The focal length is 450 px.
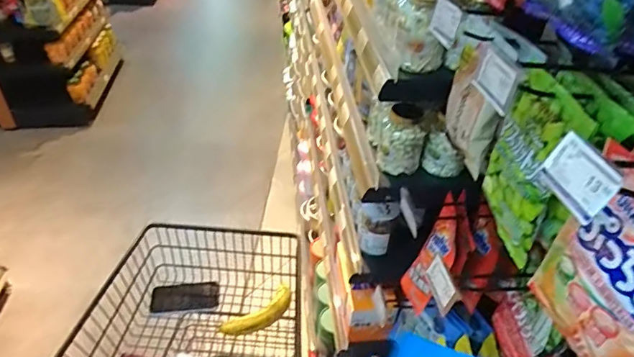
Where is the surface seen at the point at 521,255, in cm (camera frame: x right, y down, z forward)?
(24.6, 9.3, 54.3)

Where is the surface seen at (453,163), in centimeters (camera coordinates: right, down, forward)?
(26.2, -2.8, 86.4)

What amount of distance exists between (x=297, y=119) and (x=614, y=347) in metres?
2.26

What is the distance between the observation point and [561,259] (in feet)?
1.54

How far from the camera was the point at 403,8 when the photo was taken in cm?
70.6

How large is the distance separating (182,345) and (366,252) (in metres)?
0.47

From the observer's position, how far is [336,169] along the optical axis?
4.179ft

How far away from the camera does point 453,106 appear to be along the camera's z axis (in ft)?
2.22

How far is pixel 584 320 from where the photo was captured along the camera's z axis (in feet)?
1.41

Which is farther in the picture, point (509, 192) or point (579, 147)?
point (509, 192)

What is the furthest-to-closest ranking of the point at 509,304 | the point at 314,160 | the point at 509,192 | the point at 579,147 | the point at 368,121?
1. the point at 314,160
2. the point at 368,121
3. the point at 509,304
4. the point at 509,192
5. the point at 579,147

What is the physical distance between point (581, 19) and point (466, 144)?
0.891ft

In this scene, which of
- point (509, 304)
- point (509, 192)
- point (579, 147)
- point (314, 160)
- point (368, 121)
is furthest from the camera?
point (314, 160)

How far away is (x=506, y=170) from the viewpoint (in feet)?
1.81

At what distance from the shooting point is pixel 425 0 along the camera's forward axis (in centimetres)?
66.1

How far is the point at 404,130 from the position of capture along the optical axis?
0.83 meters

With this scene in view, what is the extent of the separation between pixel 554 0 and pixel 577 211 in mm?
216

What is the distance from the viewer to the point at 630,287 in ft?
1.25

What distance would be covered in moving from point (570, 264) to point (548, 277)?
5.3 centimetres

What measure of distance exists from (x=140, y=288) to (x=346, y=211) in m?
0.52

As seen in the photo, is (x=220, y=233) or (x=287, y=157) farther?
(x=287, y=157)

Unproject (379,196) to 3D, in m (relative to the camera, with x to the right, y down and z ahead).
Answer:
(0.121, 0.034, 0.868)

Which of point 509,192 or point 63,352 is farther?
point 63,352
